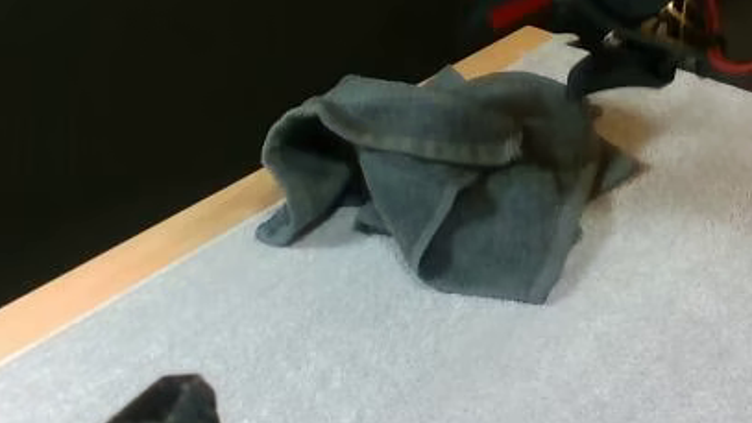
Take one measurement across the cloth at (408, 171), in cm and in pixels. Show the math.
Physical size: about 21.5 cm
Opposite edges: (262, 153), (590, 195)
Apparent size = sqrt((590 - 262)^2 + (195 - 153)^2) = 331 px
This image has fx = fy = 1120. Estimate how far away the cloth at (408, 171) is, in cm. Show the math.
Depth = focal length * physical size / apparent size = 1120 * 21.5 / 331 = 72.7 cm
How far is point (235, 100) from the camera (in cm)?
138.9
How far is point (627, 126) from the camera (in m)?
0.824
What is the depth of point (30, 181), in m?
1.225
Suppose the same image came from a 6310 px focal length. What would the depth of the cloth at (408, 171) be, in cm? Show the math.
Depth = focal length * physical size / apparent size = 6310 * 21.5 / 331 = 409.9 cm
